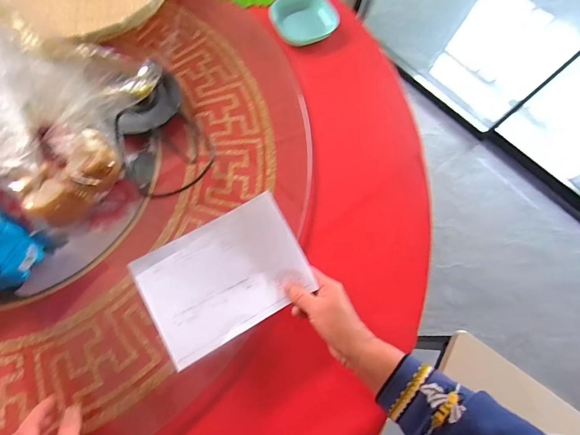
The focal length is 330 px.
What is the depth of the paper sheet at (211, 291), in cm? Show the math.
Edges: (152, 318), (297, 242)
Physical size ≈ 21.4 cm
Size in pixels = √((297 − 152)² + (318 − 242)²) = 164 px
Distance = focal length × physical size ÷ size in pixels = 330 × 21.4 ÷ 164 = 43.1 cm
